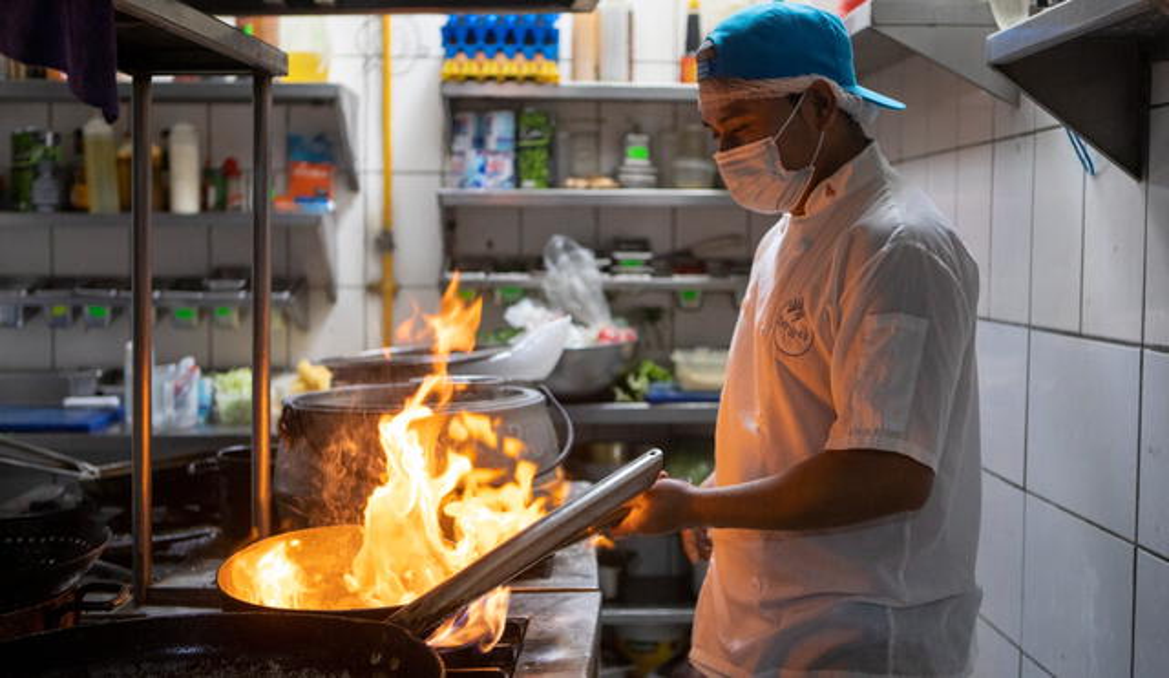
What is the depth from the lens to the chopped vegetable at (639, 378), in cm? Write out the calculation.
Edges: (616, 400), (664, 366)
Physical size across the line of sight ≈ 21.1 cm
Size in the image = √((664 − 616)² + (400 − 366)²) = 59 px
Focal length ≈ 1110 px
Distance from the camera = focal length × physical size / size in the image = 1110 × 21.1 / 59 = 397.0 cm
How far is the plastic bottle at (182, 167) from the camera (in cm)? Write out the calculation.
Edges: (183, 121), (186, 214)
Physical size across the line of sight ≈ 32.3 cm
Size in the image = √((186 − 183)² + (214 − 121)²) = 93 px
Distance from the camera = focal length × physical size / size in the image = 1110 × 32.3 / 93 = 385.5 cm
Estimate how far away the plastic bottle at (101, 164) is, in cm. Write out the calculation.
Edges: (97, 114), (103, 213)
Physical size across the line of sight ≈ 34.6 cm
Size in the image = √((103 − 97)² + (213 − 114)²) = 99 px
Distance from the camera = focal length × physical size / size in the image = 1110 × 34.6 / 99 = 387.9 cm
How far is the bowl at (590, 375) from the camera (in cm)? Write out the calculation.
Edges: (544, 380), (629, 367)
Physical size across the line of sight ≈ 28.2 cm
Size in the image = √((629 − 544)² + (380 − 367)²) = 86 px
Distance from the camera = focal length × physical size / size in the image = 1110 × 28.2 / 86 = 364.0 cm
